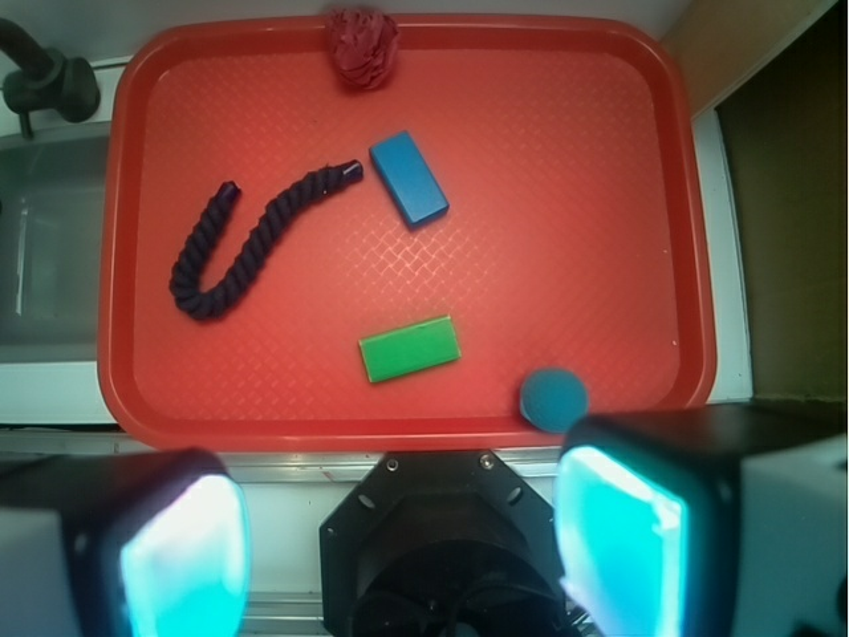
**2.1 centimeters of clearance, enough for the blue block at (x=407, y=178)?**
no

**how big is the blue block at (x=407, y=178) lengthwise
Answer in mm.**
66 millimeters

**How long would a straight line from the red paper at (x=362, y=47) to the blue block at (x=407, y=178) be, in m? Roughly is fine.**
0.10 meters

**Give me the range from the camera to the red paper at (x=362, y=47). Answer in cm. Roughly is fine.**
30 centimeters

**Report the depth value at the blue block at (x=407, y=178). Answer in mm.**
306 millimeters

